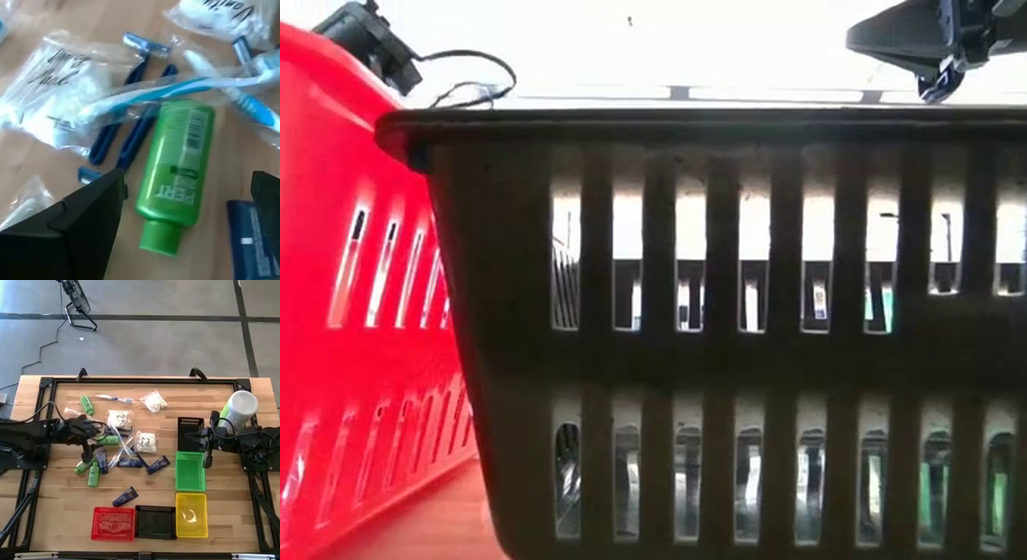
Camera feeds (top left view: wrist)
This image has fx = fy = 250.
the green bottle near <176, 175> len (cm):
10
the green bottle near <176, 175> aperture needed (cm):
4
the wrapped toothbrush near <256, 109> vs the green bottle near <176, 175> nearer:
green bottle
